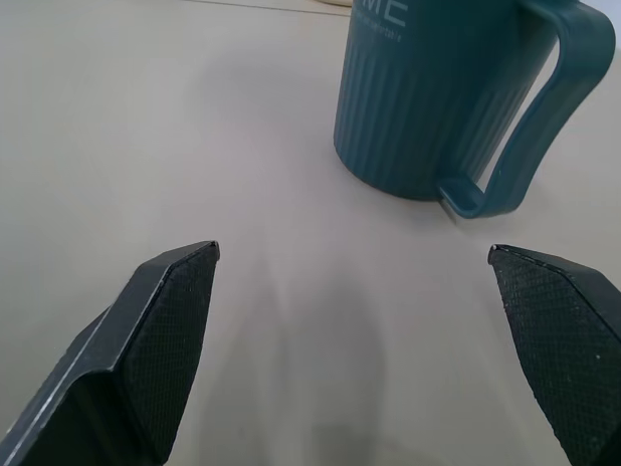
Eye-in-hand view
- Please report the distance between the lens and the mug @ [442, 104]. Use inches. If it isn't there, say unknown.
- 6.0 in
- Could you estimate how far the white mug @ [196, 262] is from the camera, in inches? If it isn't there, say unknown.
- unknown
